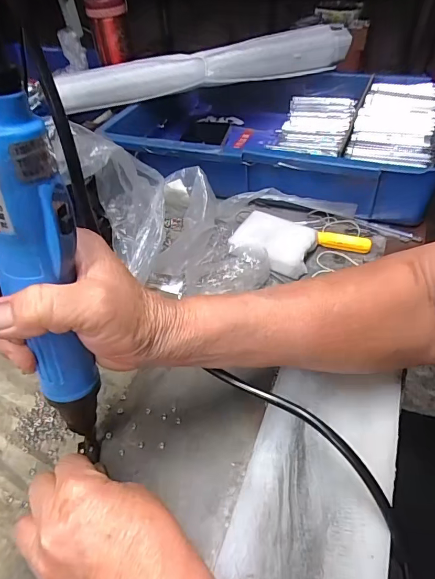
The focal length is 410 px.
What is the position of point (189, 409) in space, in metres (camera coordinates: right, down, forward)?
(-0.022, 0.095, 0.329)

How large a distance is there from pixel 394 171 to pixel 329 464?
0.292 metres

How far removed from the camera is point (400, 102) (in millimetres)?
541

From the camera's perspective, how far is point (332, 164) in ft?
1.430

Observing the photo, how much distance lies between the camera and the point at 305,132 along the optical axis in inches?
24.32

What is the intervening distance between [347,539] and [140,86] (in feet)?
1.812

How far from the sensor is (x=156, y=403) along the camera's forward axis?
33.3 cm

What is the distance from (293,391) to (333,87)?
0.495m

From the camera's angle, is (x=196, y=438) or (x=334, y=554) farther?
(x=196, y=438)

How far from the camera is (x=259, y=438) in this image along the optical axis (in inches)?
11.68

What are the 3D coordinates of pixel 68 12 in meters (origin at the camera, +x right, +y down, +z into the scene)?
(-0.566, -1.052, 1.570)

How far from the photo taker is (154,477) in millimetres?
293

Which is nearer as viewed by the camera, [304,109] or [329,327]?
[329,327]

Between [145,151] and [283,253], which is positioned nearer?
[283,253]

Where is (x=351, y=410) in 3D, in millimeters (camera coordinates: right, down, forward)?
(100, 90, 309)

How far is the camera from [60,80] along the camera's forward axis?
1.801 feet

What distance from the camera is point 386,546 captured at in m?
0.245

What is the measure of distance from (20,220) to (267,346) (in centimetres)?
15.6

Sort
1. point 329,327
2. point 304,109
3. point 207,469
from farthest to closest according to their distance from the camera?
point 304,109, point 207,469, point 329,327

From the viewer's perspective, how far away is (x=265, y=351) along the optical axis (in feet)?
0.854

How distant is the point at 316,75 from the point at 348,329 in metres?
0.490

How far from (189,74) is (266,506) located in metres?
0.539

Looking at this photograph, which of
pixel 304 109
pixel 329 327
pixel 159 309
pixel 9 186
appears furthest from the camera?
pixel 304 109
